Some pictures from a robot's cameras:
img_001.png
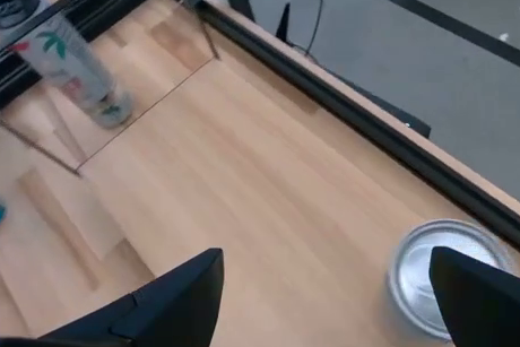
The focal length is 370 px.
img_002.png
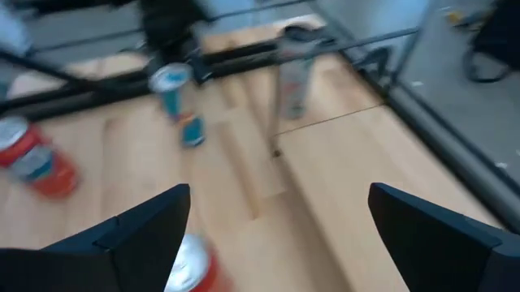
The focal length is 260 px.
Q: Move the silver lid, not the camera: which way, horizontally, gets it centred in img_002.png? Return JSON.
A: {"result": "right"}
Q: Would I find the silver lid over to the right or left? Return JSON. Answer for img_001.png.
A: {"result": "right"}
